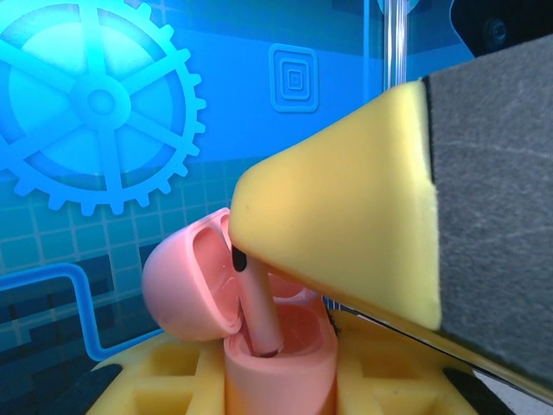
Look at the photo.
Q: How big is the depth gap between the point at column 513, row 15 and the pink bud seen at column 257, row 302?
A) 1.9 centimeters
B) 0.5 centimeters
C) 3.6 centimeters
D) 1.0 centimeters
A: C
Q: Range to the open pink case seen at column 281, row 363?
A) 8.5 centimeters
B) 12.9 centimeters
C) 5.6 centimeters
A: C
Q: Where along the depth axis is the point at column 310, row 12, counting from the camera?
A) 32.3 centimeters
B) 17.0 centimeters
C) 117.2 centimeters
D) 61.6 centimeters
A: D
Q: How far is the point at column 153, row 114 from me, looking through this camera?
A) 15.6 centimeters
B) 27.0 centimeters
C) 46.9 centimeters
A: C
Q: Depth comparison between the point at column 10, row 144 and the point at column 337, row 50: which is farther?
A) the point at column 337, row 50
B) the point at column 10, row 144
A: A
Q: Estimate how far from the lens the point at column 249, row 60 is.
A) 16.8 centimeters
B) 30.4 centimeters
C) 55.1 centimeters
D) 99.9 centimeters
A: C
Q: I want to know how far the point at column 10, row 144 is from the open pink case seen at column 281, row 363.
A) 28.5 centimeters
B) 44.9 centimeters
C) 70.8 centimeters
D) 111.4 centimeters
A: B
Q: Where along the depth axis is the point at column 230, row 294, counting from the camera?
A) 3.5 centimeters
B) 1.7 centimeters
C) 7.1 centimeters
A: C
